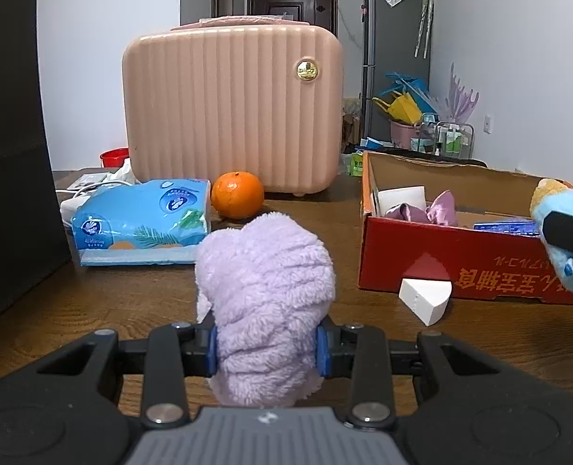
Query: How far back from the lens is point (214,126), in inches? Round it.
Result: Somewhere near 18in.
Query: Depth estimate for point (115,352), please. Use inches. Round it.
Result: Estimated at 3in.
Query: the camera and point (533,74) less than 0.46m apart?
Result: No
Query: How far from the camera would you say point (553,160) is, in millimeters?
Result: Roughly 1061mm.
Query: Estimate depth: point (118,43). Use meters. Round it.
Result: 2.30m from the camera.
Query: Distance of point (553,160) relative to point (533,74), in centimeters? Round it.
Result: About 41cm.
